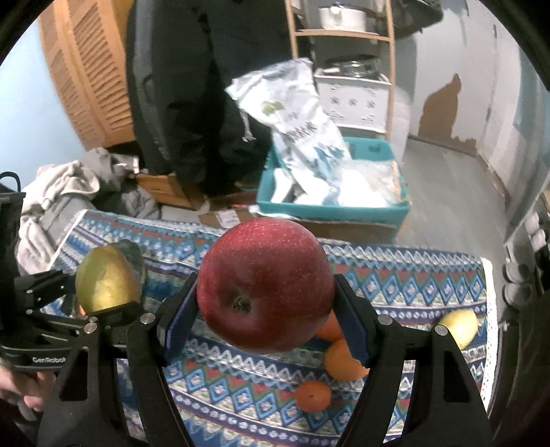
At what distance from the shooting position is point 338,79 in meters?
0.466

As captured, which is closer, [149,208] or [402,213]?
[402,213]

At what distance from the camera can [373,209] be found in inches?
15.90

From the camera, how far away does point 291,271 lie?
0.286ft

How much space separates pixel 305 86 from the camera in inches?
17.58

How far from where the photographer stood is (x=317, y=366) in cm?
24.1

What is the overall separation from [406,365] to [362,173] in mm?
389

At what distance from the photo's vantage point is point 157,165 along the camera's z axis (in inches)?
25.74

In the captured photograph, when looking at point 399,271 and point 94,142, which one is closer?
point 399,271

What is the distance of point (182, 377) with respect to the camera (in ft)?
0.769

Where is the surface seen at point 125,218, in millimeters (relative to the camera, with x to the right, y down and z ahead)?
(-377, -12, 483)

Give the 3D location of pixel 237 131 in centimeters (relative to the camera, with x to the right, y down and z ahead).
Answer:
(-8.1, -25.7, 56.1)

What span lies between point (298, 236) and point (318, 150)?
42.8cm

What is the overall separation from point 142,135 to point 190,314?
0.709 metres

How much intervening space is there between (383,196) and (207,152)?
497mm

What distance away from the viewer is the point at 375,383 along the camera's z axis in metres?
0.044

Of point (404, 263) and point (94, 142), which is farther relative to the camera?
point (94, 142)

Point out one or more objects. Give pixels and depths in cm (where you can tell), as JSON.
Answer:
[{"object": "red apple", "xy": [265, 285], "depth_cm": 8.6}, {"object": "wooden shelf", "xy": [344, 34]}, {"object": "pear", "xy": [107, 280], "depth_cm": 12.8}, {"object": "yellow fruit", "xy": [459, 327]}]
